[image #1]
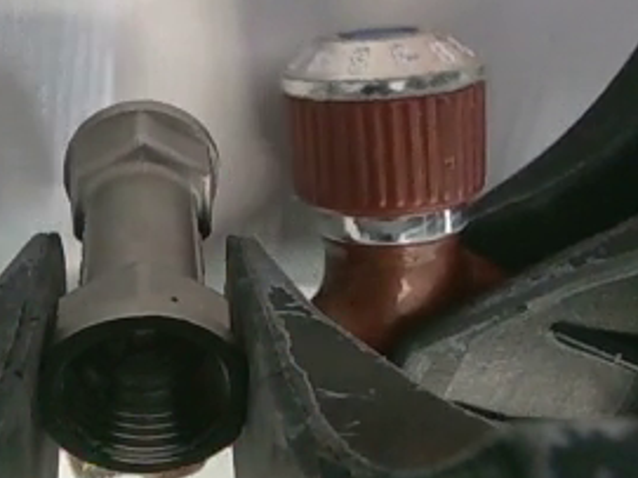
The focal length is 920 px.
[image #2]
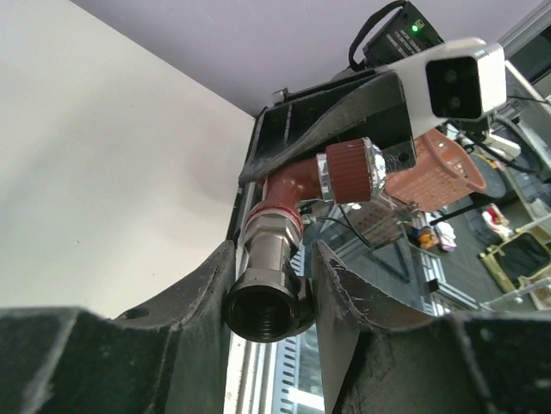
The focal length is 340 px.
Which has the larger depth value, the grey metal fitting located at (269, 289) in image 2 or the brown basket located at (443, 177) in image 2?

The more distant is the brown basket.

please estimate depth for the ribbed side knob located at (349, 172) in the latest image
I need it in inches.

The camera is 7.2 inches from the ribbed side knob located at (349, 172) in the latest image.

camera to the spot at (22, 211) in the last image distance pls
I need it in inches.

14.7 inches, roughly.

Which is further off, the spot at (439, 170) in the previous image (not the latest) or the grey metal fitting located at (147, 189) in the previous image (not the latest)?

The spot at (439, 170) in the previous image (not the latest), it's more distant.

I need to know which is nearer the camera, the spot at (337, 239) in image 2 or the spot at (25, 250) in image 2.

The nearer one is the spot at (25, 250) in image 2.

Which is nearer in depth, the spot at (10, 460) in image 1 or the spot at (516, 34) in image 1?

The spot at (10, 460) in image 1 is closest.

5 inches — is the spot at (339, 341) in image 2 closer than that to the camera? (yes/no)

yes

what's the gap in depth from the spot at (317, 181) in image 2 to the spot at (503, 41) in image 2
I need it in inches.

By about 18.2 inches.

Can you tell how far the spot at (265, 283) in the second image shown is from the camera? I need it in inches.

4.6 inches.

